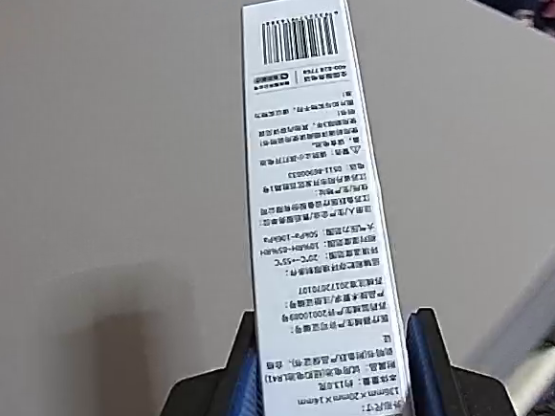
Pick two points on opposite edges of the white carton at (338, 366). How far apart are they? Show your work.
Real size ≈ 2.6 cm
Edges: (262, 377), (406, 358)
Size in pixels = sqrt((406 - 262)^2 + (377 - 358)^2) = 145 px
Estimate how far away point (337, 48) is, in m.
0.133
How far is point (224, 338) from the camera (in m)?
0.228
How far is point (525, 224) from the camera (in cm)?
23.8
